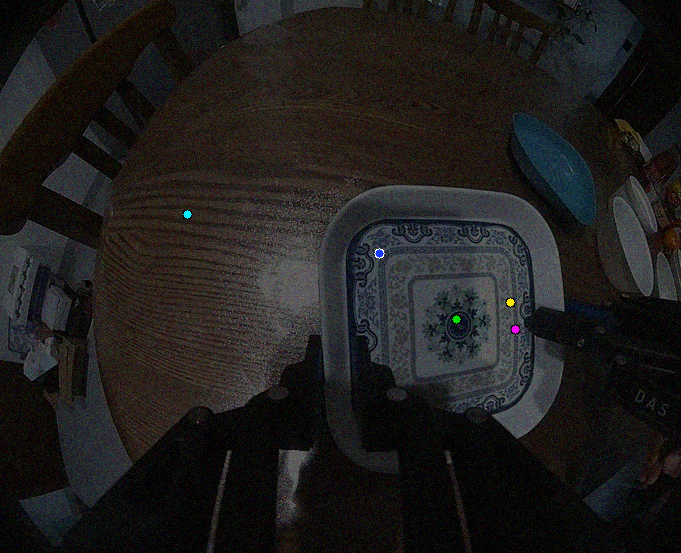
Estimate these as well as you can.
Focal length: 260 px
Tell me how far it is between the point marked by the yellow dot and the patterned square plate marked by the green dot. ~4.0 cm
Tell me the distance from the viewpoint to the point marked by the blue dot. ~13.2 cm
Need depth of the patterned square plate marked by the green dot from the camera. ~12.8 cm
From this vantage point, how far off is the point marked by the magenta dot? ~12.7 cm
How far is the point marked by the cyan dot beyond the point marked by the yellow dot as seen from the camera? ~3.7 cm
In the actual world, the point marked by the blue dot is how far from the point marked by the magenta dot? ~9.3 cm
